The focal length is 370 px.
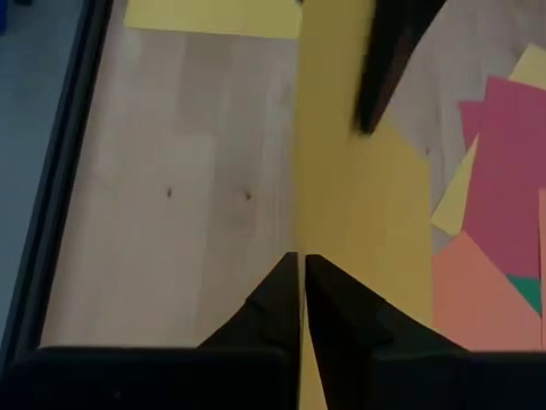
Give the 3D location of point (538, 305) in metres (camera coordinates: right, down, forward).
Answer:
(0.230, 0.087, 0.316)

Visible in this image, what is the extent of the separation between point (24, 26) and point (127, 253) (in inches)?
54.03

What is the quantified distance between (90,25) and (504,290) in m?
0.459

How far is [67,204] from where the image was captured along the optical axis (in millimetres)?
325

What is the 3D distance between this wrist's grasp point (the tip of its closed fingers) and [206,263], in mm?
223

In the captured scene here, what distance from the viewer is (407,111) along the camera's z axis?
36.3 cm

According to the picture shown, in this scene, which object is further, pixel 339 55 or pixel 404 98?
pixel 404 98

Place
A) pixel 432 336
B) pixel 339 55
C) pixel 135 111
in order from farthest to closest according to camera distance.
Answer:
pixel 135 111, pixel 339 55, pixel 432 336

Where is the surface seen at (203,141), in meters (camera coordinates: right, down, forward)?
(-0.066, -0.060, 0.349)

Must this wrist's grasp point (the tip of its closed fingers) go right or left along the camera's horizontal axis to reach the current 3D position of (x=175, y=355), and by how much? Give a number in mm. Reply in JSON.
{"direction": "left", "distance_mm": 18}

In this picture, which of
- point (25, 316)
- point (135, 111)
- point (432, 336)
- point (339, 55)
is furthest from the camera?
point (135, 111)

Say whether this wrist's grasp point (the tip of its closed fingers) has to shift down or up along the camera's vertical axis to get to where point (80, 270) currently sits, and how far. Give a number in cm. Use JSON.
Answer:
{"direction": "down", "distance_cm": 3.6}

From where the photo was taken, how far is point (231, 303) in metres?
0.312

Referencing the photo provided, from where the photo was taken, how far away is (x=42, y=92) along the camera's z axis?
3.949 ft

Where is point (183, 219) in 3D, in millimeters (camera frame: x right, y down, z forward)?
(-80, 13, 329)

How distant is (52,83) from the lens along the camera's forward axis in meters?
1.213

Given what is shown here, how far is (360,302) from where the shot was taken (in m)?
0.074

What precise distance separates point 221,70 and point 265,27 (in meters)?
0.068

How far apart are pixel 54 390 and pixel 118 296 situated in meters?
0.303

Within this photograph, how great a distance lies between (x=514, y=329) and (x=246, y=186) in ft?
0.860

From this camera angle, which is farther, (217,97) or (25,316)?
(217,97)

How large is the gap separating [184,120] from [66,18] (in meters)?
1.261

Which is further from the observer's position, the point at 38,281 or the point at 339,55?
the point at 38,281

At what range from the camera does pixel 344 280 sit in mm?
86

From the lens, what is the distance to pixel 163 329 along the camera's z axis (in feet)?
0.999

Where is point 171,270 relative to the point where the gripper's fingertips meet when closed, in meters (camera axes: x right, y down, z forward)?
(-0.097, 0.036, 0.208)

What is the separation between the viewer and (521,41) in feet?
1.271
